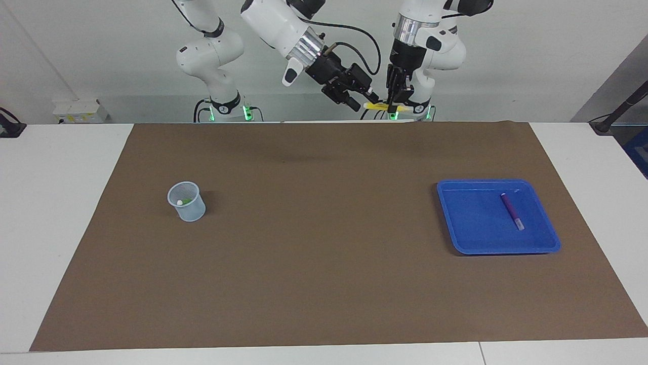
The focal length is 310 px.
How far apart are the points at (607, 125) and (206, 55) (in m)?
1.562
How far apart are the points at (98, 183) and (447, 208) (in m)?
1.168
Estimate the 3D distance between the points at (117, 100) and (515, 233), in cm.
214.5
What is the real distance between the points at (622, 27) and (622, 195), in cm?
114.8
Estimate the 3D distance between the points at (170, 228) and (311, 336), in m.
0.539
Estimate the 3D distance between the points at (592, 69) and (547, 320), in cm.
176.7
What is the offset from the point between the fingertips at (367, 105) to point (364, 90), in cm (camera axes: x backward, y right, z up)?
6.2, -1.6, 1.8
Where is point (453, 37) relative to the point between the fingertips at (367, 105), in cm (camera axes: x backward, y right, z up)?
13.7, 15.4, 10.2
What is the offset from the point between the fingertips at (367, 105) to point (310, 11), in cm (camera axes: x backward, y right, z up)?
6.4, -14.0, 19.6
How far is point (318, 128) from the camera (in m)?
1.231
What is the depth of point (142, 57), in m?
1.653
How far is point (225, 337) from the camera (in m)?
0.789
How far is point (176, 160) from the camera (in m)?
1.121
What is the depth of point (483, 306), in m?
0.844
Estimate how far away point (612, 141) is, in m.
1.234
